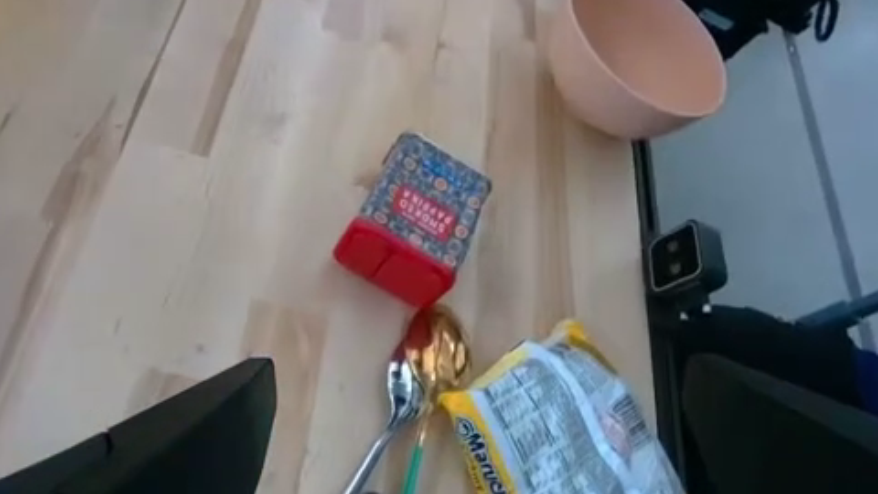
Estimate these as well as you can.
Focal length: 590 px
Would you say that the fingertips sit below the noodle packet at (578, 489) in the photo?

no

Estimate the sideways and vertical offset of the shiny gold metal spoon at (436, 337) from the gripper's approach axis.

left by 0.6 cm and down by 9.6 cm

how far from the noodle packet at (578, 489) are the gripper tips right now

23.0 cm

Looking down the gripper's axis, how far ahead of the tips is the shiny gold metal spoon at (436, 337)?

21.6 cm

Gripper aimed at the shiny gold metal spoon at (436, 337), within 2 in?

no

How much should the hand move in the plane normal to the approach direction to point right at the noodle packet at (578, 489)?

right by 6.8 cm and down by 15.4 cm

